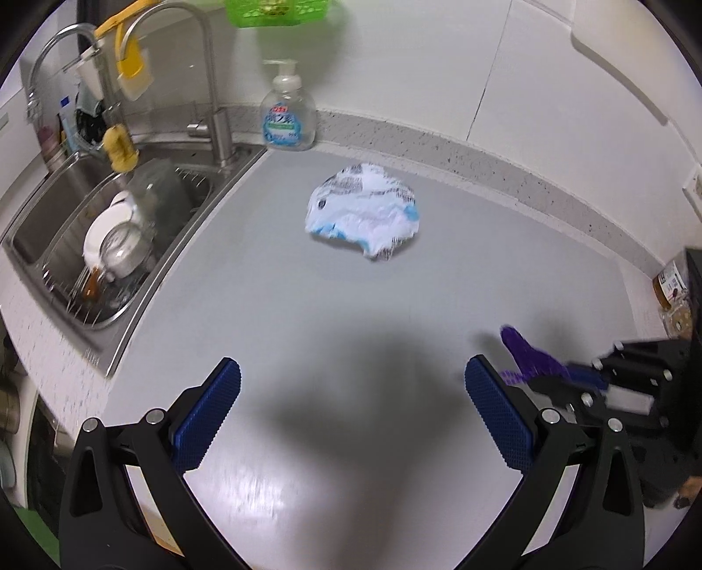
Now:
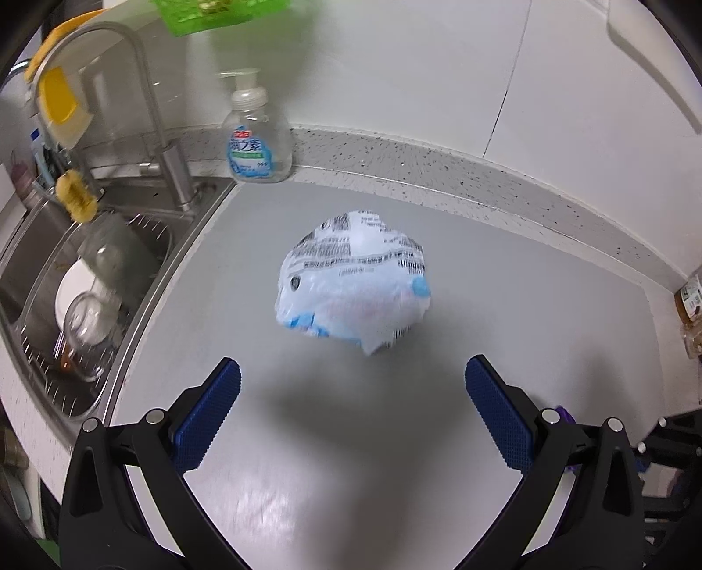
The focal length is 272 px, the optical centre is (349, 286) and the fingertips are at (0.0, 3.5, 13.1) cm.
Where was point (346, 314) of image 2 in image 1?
[358, 224]
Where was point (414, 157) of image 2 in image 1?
[411, 137]
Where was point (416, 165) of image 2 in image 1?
[413, 144]
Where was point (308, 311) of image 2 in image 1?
[330, 223]
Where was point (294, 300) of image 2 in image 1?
[320, 215]
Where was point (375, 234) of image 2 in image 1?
[380, 178]
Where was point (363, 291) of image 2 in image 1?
[371, 210]
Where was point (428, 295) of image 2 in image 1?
[417, 218]
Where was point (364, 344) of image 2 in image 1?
[371, 245]
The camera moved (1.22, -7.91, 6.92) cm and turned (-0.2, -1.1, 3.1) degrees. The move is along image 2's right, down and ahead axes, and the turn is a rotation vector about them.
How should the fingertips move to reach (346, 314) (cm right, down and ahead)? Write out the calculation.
Match in image 1: (358, 224)
Lens distortion: small
Without the rotation = (358, 224) rotated by (0.2, 1.1, -3.1) degrees = (360, 222)
Shift in y = 222 - 314 = -92 px
Pixels from centre = 222 - 286 = -64 px
Depth = (focal length * move down - pixels from centre * move ahead) / shift = (272 * (-7.91) - (-64) * 6.92) / (-92) = (-2151.52 - (-442.88)) / (-92) = -1708.64 / (-92) = 18.6 cm
Right of the camera = (x - centre x) * depth / focal length = (346 - 349) * 18.6 / 272 = -0.2 cm
Down from the camera = (y - centre y) * depth / focal length = (314 - 286) * 18.6 / 272 = 1.9 cm
Offset = (right, down, depth) - fingertips = (-0.2, 1.9, 18.6) - (0.0, 3.5, 13.1) = (-0.2, -1.6, 5.5) cm
Between the fingers? no
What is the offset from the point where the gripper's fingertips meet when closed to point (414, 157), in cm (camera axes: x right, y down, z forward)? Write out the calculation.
Match in image 1: (411, 137)
Lens distortion: too large to triangulate
Depth by eye ≈ 29.4 cm
Right of the camera ≈ 7.8 cm
Down from the camera ≈ -15.5 cm
Offset = (right, down, depth) - fingertips = (7.8, -15.5, 29.4) - (0.0, 3.5, 13.1) = (7.8, -19.0, 16.3) cm
Between the fingers? no
